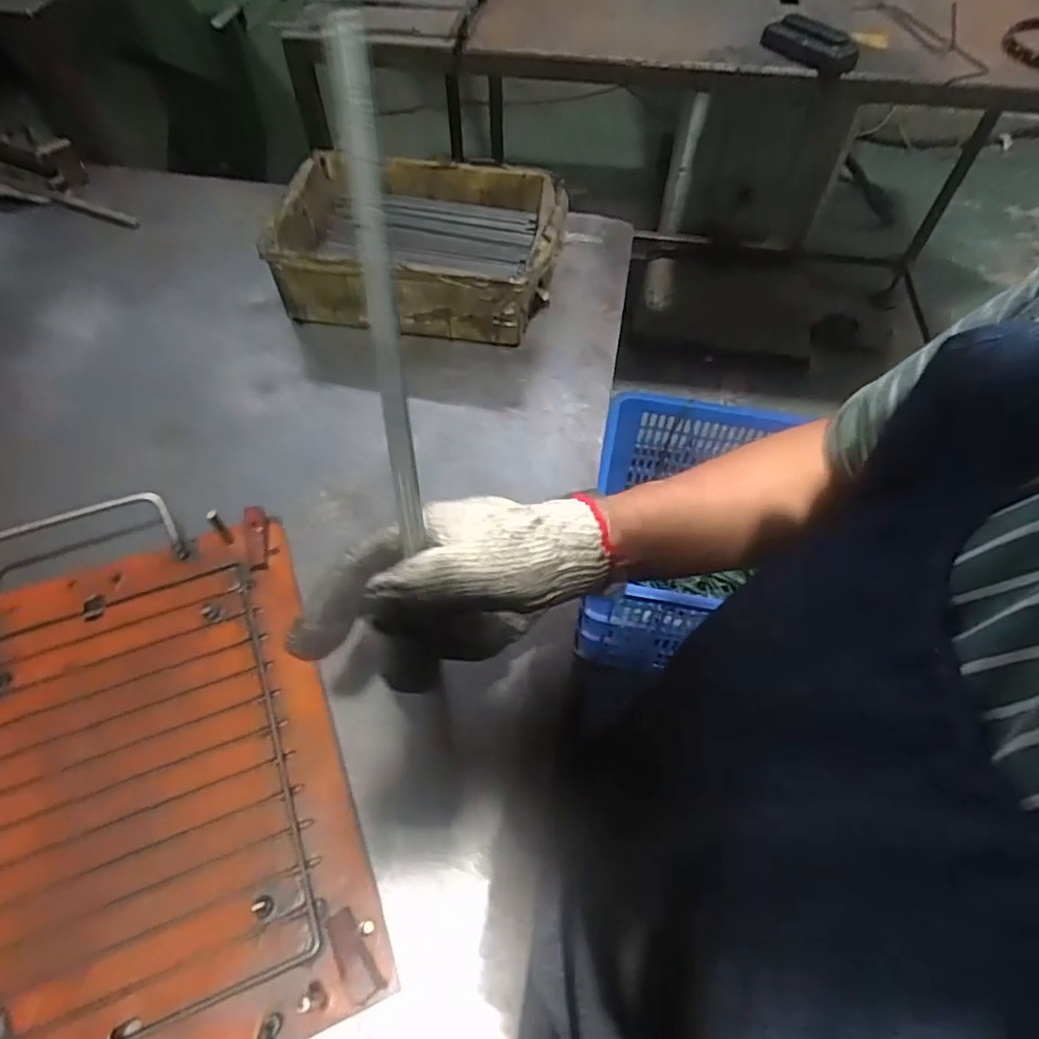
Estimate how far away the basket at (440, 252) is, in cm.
59.9
